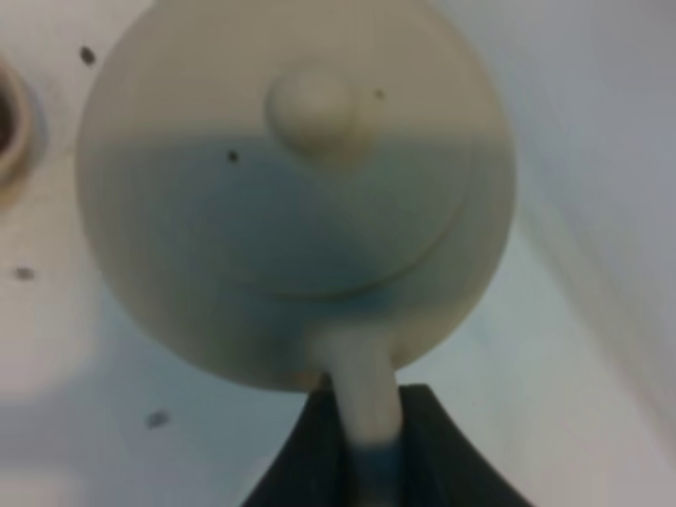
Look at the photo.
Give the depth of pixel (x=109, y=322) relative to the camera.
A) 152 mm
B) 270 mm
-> B) 270 mm
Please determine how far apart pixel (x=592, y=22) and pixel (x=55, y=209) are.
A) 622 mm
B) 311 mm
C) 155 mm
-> B) 311 mm
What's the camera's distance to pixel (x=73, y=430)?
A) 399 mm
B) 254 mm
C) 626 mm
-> B) 254 mm
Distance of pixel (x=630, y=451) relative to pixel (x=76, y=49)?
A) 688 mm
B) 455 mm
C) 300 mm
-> B) 455 mm
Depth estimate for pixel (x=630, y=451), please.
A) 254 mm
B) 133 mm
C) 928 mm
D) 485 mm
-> D) 485 mm
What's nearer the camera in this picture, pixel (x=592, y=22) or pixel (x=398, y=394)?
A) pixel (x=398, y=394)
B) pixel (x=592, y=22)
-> A) pixel (x=398, y=394)
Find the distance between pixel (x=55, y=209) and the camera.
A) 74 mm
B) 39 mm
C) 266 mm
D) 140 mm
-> C) 266 mm
